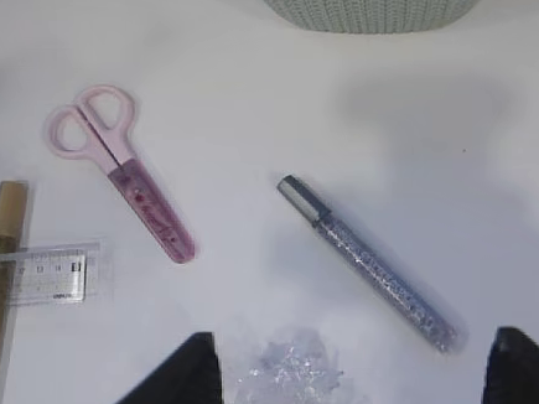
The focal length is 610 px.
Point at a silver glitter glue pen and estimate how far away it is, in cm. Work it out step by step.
Position in the image: (372, 263)
Opposite edges: (279, 181), (458, 349)
Apparent size = √((458 − 279)² + (349 − 181)²) = 245 px
Real size ≈ 13.2 cm
Depth = focal length × real size / apparent size = 610 × 13.2 / 245 = 32.9 cm
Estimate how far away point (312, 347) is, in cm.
32.5
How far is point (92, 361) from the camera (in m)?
0.332
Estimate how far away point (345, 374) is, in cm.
32.1
